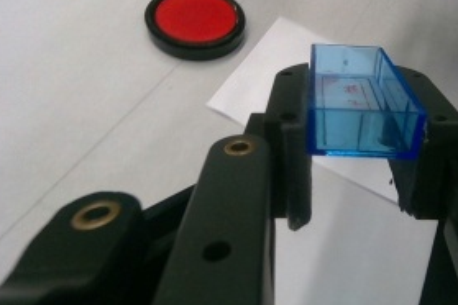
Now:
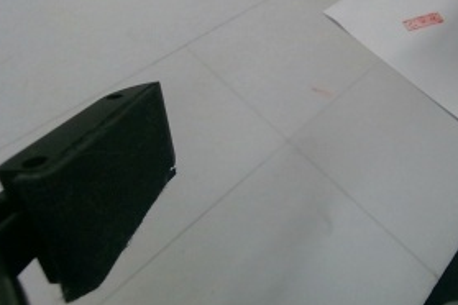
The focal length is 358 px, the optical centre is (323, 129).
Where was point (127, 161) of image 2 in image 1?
on the gripper
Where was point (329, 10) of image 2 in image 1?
[212, 101]
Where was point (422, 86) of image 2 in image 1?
[332, 164]
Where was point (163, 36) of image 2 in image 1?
[5, 198]
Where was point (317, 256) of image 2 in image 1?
out of view
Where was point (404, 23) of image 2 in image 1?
hidden
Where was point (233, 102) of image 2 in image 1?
hidden
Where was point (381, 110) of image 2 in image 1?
hidden
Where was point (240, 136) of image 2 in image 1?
out of view
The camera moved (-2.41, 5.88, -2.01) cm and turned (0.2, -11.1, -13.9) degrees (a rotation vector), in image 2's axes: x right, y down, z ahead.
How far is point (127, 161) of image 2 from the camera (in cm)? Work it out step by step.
Same point in image 1: it moves with the camera, so can't triangulate
Estimated depth ≈ 7.0 cm
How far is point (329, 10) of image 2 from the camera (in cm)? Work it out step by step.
Same point in image 1: (212, 101)
Lens distortion: small
With the camera's turn undone = (212, 101) rotated by (-0.2, 11.1, 13.9) degrees = (293, 87)
Disparity in y = 87 − 10 = 77 px
Pixels from centre = 87 − 129 = -42 px
Depth = (focal length × move down − pixels from centre × move ahead) / disparity = (358 × 5.88 − (-42) × (-2.01)) / 77 = (2105.04 − 84.42) / 77 = 2020.62 / 77 = 26.2 cm
